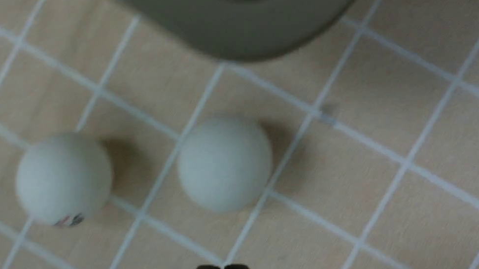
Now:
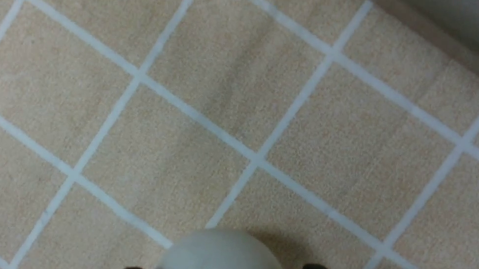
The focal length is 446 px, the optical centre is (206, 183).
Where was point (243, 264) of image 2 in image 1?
[69, 160]
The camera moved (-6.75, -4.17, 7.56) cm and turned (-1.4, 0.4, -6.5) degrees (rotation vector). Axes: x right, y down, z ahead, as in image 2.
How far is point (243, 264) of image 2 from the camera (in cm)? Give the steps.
Same point in image 1: (69, 160)
Lens distortion: small
Without the rotation = (69, 160) rotated by (1.4, -0.4, 6.5) degrees = (69, 133)
Shift in x = 69 - 243 = -174 px
Pixels from centre = 69 - 206 = -137 px
Depth = (focal length * move right - pixels from centre * move ahead) / shift = (446 * (-6.75) - (-137) * 7.56) / (-174) = (-3010.5 - (-1035.72)) / (-174) = -1974.78 / (-174) = 11.3 cm
